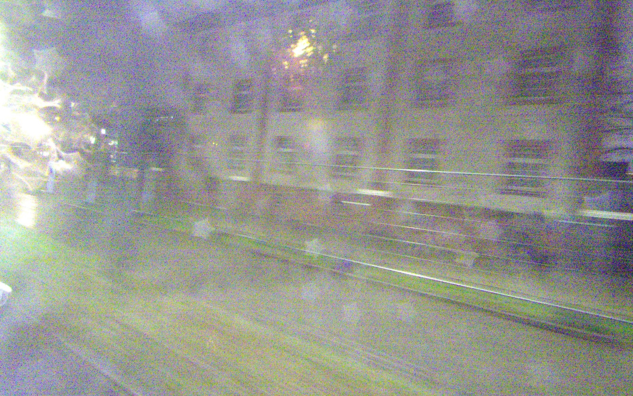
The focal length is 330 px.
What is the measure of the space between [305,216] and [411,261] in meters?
9.64

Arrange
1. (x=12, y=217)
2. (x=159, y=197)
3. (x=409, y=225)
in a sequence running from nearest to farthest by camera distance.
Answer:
(x=12, y=217), (x=409, y=225), (x=159, y=197)

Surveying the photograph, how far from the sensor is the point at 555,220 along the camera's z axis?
38.1ft

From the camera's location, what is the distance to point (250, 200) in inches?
750

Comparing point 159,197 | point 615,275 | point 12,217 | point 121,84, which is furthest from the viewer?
point 159,197

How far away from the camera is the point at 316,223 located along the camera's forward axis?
16688 mm

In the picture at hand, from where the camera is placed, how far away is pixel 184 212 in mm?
12674

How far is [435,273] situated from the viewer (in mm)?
6780

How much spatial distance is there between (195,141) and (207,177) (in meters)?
3.04

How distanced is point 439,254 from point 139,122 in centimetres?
885

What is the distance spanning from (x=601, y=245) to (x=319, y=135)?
1212cm

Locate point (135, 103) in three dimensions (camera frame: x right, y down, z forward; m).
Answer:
(-2.03, -1.11, 3.64)

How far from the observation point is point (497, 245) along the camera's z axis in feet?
41.1

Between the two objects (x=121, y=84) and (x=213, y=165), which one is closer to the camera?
(x=121, y=84)

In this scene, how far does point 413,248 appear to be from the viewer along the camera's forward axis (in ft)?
34.5

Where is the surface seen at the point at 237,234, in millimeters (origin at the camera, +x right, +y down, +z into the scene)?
(-1991, 646, 8068)

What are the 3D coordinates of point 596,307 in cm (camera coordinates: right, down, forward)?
(470, 164, 548)

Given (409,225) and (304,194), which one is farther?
(304,194)

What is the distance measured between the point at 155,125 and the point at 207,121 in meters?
18.9

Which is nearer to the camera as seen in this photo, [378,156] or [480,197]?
[480,197]

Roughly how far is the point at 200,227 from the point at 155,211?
411cm

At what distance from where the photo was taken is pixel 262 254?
23.1 feet

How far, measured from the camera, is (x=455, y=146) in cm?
1349
